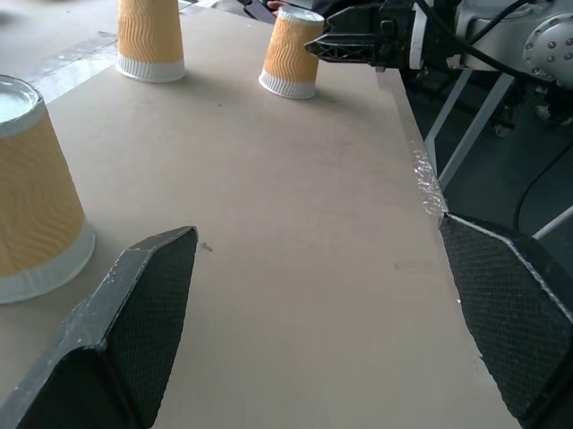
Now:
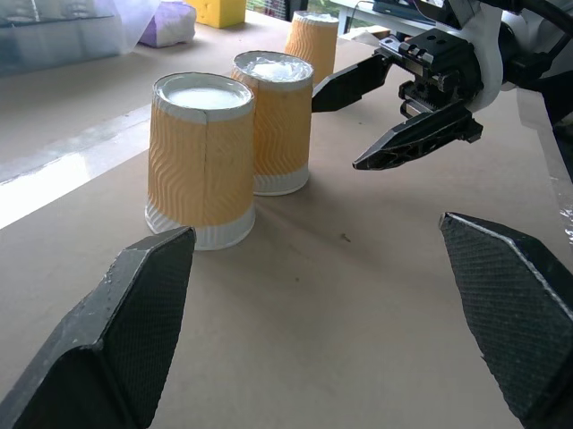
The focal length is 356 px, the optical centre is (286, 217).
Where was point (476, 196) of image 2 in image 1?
[342, 168]
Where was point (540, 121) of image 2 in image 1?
[395, 85]
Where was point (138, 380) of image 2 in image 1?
on the gripper
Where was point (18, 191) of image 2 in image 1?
out of view
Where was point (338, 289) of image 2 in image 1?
[201, 308]
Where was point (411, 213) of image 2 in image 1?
[277, 200]
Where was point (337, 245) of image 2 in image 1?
[197, 255]
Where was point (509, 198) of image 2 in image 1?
[372, 166]
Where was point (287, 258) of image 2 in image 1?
hidden
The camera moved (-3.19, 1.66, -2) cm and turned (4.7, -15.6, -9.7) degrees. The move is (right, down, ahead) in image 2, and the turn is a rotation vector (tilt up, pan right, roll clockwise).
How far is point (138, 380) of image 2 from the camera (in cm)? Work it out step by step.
In image 1: it moves with the camera, so can't triangulate
Estimated depth ~ 6.5 cm
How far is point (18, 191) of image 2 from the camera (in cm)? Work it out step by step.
In image 1: out of view, so can't triangulate
Estimated depth ~ 21.9 cm
